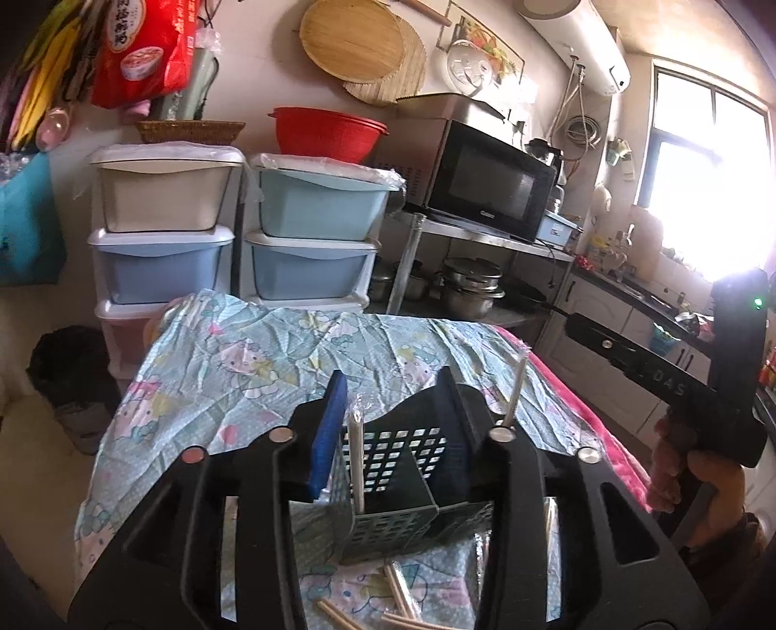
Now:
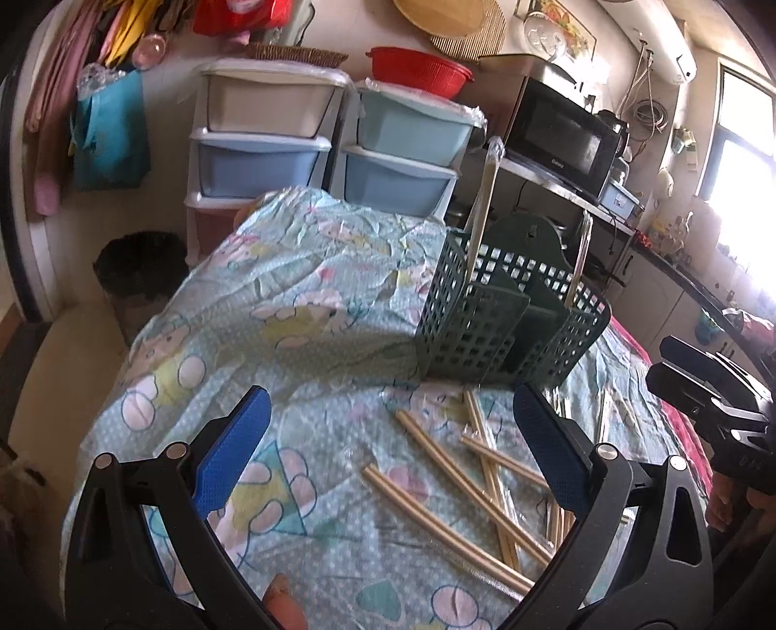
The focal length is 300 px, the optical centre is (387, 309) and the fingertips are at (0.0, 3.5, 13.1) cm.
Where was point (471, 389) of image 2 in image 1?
[391, 563]
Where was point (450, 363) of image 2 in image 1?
[369, 540]
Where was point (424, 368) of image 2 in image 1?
[340, 549]
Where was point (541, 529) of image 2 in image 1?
out of view
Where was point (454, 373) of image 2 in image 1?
[373, 548]
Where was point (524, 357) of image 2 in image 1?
[447, 526]
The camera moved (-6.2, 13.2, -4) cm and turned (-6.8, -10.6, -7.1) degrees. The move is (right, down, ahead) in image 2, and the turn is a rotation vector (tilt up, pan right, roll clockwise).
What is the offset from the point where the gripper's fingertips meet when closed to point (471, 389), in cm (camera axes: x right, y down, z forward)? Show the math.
Match in image 1: (391, 563)
Lens distortion: too large to triangulate
Depth: about 26.9 cm
Right of the camera: about 7.9 cm
Down from the camera: about 7.6 cm
From the fingertips = (right, down, depth) - fingertips = (7.9, 7.6, 26.9) - (0.0, 3.5, 13.1) = (7.9, 4.1, 13.8) cm
Between the fingers? no
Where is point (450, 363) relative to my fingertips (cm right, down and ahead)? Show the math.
Match in image 1: (369, 540)
Lens distortion: too large to triangulate
Depth: about 26.2 cm
Right of the camera: about 5.6 cm
Down from the camera: about 4.9 cm
From the fingertips = (right, down, depth) - fingertips = (5.6, 4.9, 26.2) - (0.0, 3.5, 13.1) = (5.6, 1.4, 13.1) cm
Between the fingers? no
